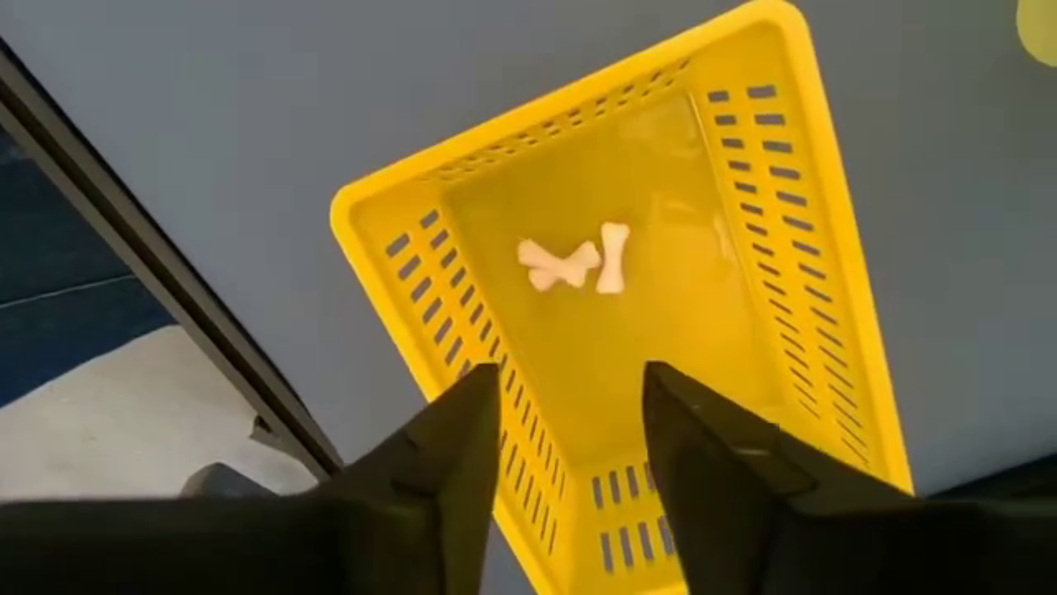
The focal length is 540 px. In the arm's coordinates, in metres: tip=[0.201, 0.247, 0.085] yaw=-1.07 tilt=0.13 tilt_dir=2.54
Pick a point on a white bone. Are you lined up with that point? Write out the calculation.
White bone: pixel (615, 230)
Spot straight below the gripper: (588, 254)
Error right in the picture ≈ 0.008 m
Error up in the picture ≈ 0.008 m
Picture right, in the arm's axes = (cos(yaw), sin(yaw)) = (cos(-1.07), sin(-1.07)) = (0.480, -0.877)
Picture up, in the arm's axes = (-sin(yaw), cos(yaw)) = (0.877, 0.480)
Move = error right × picture right + error up × picture up = 0.008 × (0.480, -0.877) + 0.008 × (0.877, 0.480) = (0.011, -0.003) m
Target = tip + move = (0.201, 0.247) + (0.011, -0.003) = (0.212, 0.244) m
Length of the move = √(0.011² + (-0.003)²) = 0.011 m
Lined up (within 0.02 m)? 0.011 < 0.02, so yes
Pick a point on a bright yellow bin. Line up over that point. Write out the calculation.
Bright yellow bin: pixel (681, 146)
Spot straight below the gripper: (588, 254)
Error right in the picture ≈ 0.027 m
Error up in the picture ≈ 0.035 m
Picture right, in the arm's axes = (cos(yaw), sin(yaw)) = (cos(-1.07), sin(-1.07)) = (0.480, -0.877)
Picture up, in the arm's axes = (-sin(yaw), cos(yaw)) = (0.877, 0.480)
Move = error right × picture right + error up × picture up = 0.027 × (0.480, -0.877) + 0.035 × (0.877, 0.480) = (0.044, -0.007) m
Target = tip + move = (0.201, 0.247) + (0.044, -0.007) = (0.245, 0.240) m
Length of the move = √(0.044² + (-0.007)²) = 0.045 m
Lined up before moving (within 0.02 m)? 0.045 ≥ 0.02, so no
